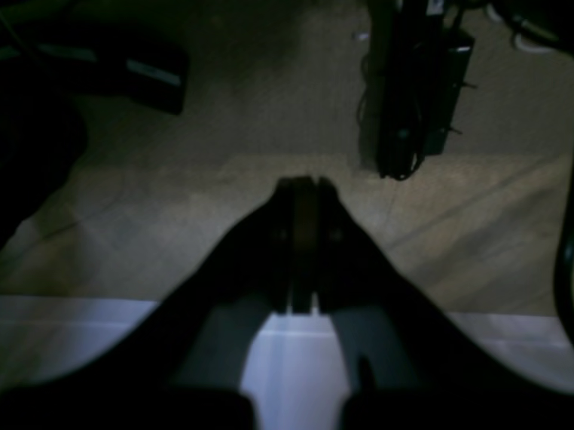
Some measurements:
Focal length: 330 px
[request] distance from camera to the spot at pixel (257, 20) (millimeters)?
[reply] Roughly 538mm
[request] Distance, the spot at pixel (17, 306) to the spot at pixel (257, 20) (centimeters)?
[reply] Roughly 128.0cm
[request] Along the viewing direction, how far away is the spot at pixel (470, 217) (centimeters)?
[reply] Roughly 77.9cm
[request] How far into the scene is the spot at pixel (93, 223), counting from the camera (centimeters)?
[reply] Roughly 90.3cm
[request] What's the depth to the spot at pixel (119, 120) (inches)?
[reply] Roughly 27.1in
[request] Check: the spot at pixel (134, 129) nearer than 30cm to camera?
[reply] No
